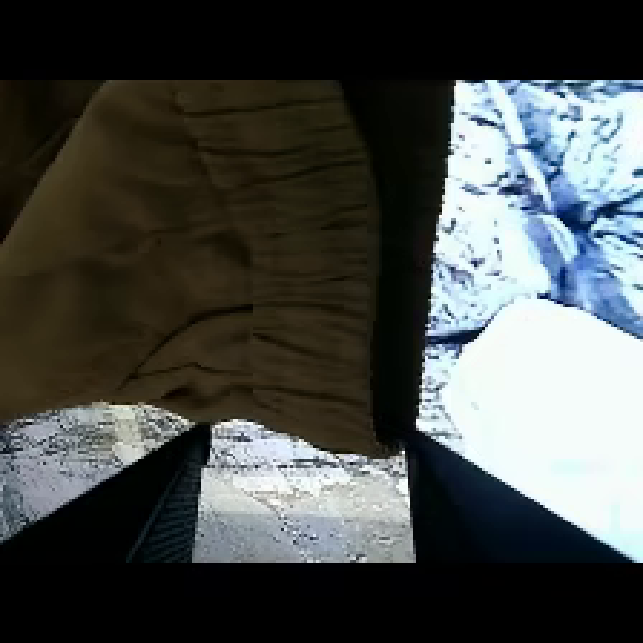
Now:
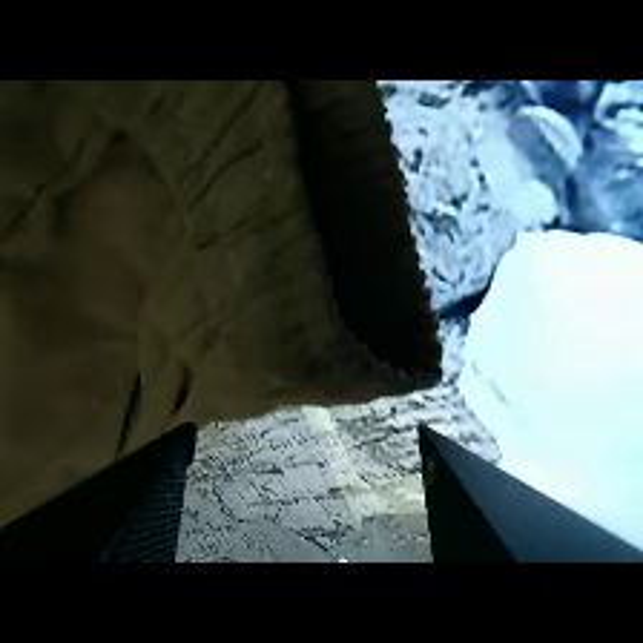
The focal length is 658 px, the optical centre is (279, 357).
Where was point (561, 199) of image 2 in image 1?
[554, 280]
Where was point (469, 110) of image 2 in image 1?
[500, 204]
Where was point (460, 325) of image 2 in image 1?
[455, 350]
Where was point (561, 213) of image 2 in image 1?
[552, 290]
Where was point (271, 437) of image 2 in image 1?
hidden
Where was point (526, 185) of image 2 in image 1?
[531, 265]
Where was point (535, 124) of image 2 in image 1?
[547, 227]
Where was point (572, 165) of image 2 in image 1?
[568, 260]
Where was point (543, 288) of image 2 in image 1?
[525, 336]
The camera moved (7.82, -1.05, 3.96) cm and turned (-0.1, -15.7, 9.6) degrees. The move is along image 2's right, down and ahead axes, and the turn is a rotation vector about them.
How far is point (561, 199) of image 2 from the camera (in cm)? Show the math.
In image 1: (554, 280)
Lens distortion: small
Corrected for the turn = (554, 280) rotated by (0.1, 15.7, -9.6) degrees = (778, 196)
Parallax in x = 778 - 561 = 217 px
Pixels from centre = 778 - 279 = 499 px
Depth = (focal length * move right - pixels from centre * move ahead) / parallax = (658 * 7.82 - 499 * 3.96) / 217 = (5145.56 - 1976.04) / 217 = 3169.52 / 217 = 14.6 cm
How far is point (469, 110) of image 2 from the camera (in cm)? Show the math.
In image 1: (500, 204)
Lens distortion: small
Corrected for the turn = (500, 204) rotated by (0.1, 15.7, -9.6) degrees = (691, 125)
Parallax in x = 691 - 469 = 222 px
Pixels from centre = 691 - 279 = 412 px
Depth = (focal length * move right - pixels from centre * move ahead) / parallax = (658 * 7.82 - 412 * 3.96) / 222 = (5145.56 - 1631.52) / 222 = 3514.04 / 222 = 15.8 cm
